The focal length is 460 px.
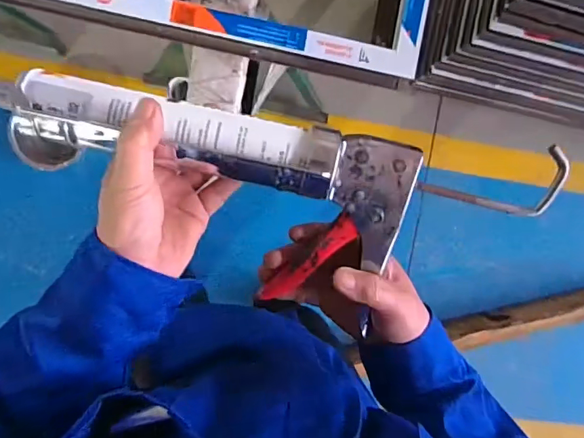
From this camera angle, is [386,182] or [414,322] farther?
[414,322]

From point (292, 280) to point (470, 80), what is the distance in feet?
3.376

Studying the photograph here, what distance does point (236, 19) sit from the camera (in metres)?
0.546

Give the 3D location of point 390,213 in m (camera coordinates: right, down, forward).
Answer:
(0.077, -0.004, 0.361)

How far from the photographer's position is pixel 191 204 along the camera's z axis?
382mm

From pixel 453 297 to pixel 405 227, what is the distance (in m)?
0.290

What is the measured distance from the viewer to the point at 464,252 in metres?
1.507

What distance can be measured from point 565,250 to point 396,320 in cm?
158.6

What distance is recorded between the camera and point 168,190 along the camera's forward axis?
0.384 metres

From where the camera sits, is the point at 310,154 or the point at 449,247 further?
the point at 449,247

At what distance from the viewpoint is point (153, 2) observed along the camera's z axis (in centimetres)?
53.7

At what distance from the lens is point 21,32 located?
1.329 metres

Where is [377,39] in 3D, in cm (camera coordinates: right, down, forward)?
(11.4, -23.9, 62.5)

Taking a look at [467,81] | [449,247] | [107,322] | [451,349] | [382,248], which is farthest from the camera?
[449,247]

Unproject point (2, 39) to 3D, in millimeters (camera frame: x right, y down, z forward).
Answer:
(-828, -513, 1362)

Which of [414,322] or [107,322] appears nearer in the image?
[107,322]

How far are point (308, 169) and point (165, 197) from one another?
0.124 m

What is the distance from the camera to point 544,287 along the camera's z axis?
160.4 centimetres

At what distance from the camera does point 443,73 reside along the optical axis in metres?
1.181

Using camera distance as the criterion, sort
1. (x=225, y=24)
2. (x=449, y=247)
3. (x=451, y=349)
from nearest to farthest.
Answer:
(x=451, y=349)
(x=225, y=24)
(x=449, y=247)

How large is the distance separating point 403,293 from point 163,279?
0.194 m

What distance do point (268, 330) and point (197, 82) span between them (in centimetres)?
33.7

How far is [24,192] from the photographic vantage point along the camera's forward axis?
1733 mm
